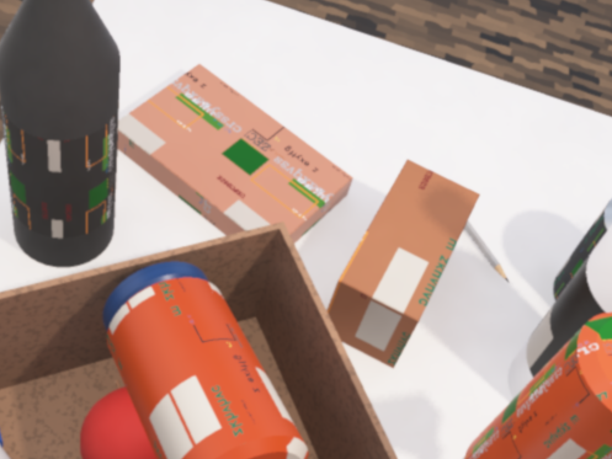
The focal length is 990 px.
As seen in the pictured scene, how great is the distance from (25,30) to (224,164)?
0.249 m

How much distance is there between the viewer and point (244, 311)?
0.733 meters

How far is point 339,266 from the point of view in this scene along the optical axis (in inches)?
31.16

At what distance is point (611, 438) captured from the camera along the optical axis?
1.446ft

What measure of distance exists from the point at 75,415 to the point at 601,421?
1.239 feet

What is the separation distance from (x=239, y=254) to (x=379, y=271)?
0.108 metres

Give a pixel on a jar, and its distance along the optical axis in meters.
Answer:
(202,396), 0.540 meters

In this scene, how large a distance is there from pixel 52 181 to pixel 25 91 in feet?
0.271

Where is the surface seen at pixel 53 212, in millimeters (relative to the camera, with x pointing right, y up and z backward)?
(-175, 12, -688)

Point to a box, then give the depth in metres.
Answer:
[399,262], 0.713 metres

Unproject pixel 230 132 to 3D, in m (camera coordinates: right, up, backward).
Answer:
(-0.062, 0.080, -0.818)

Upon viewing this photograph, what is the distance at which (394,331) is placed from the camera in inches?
27.97

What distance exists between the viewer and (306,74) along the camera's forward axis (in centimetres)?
90.7

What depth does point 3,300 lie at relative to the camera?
591 mm

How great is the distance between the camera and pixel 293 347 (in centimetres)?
68.4

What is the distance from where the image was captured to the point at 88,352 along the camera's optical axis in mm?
687
